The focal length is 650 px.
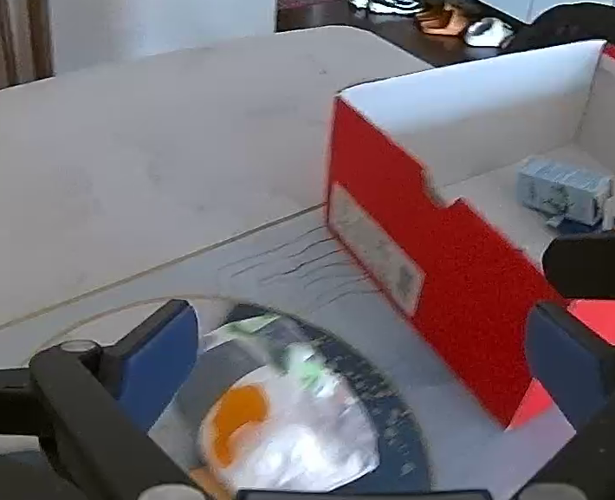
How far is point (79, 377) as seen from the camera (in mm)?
92

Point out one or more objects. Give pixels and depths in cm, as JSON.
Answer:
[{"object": "red shoebox", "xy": [414, 229], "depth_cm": 36.8}]

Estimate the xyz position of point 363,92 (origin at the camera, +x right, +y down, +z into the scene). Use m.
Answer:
(0.036, -0.101, 0.408)

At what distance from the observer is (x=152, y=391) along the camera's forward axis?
0.401 feet

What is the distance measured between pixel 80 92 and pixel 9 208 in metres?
0.178

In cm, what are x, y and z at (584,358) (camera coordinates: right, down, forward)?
(5.0, 2.1, 11.0)

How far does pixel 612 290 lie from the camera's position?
0.167 m

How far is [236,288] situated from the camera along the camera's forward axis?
0.424 meters

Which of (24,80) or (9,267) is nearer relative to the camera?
(9,267)

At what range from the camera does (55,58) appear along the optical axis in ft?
4.025

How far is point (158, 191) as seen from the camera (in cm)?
49.2

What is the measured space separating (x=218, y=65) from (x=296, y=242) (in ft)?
0.903

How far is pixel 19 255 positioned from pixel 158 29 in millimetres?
1029

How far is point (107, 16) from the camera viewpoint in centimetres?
124.1

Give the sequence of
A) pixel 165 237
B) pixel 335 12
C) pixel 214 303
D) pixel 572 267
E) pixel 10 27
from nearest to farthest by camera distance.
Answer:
pixel 572 267
pixel 214 303
pixel 165 237
pixel 10 27
pixel 335 12

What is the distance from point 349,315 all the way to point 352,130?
0.117m

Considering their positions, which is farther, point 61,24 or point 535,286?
point 61,24

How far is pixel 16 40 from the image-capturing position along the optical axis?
3.620 ft
